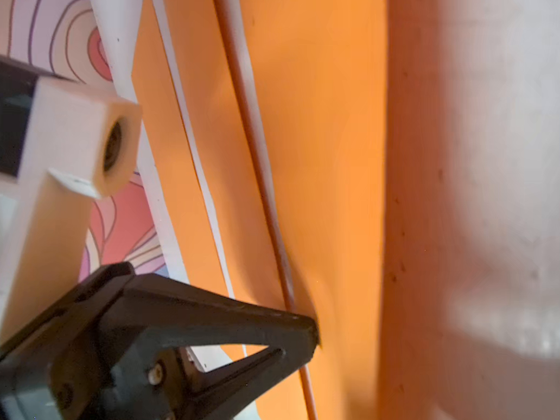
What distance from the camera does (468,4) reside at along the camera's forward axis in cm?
5.9

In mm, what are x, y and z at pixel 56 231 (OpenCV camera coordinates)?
(-81, 9, 154)

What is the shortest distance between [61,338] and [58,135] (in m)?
0.064

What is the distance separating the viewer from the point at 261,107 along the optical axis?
15.3cm

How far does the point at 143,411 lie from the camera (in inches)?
5.96

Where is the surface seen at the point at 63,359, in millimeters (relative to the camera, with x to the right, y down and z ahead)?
(-68, 46, 129)

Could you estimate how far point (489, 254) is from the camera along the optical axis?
0.225ft

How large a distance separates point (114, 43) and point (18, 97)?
0.471 m

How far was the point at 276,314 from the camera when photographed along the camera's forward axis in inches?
6.30

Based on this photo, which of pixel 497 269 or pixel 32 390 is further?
pixel 32 390

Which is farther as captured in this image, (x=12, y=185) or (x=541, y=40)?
(x=12, y=185)

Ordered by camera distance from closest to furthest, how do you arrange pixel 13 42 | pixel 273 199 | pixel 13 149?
pixel 13 149 → pixel 273 199 → pixel 13 42

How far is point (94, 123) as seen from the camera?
0.139 meters

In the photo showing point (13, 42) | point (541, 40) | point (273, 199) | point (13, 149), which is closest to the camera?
point (541, 40)

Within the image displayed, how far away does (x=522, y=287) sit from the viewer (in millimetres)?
63

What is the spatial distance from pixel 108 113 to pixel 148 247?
0.674 m

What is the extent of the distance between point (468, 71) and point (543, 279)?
3.8 cm

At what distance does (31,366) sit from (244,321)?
0.067 meters

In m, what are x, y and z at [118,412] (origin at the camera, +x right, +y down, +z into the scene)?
(-0.062, 0.075, 0.151)

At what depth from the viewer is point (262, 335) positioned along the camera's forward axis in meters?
0.154

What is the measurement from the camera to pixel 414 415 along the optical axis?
10.6cm

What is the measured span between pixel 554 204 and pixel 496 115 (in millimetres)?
17

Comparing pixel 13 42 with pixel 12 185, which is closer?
pixel 12 185
